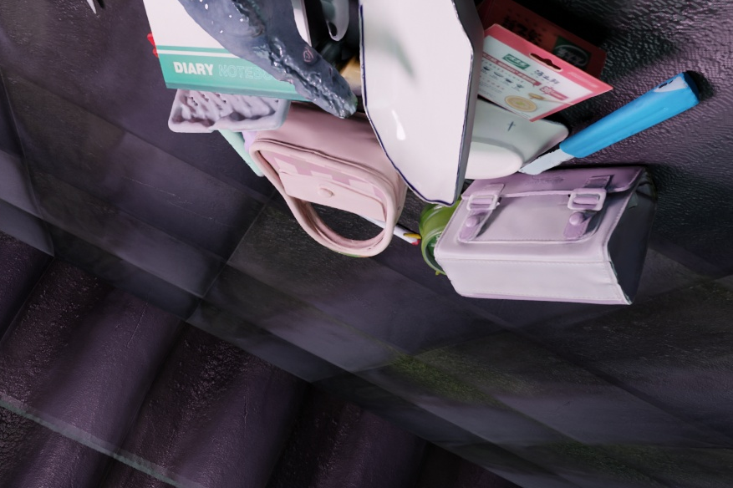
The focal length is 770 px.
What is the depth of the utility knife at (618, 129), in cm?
72.0
